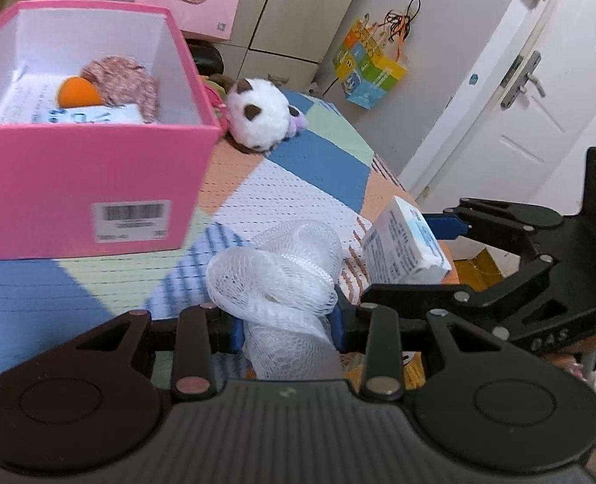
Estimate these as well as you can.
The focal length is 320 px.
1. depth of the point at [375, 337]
88 mm
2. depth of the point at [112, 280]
196 mm
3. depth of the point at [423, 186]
1036 mm
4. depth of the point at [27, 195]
134 mm
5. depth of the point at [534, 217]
185 mm
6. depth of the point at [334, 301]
128 mm
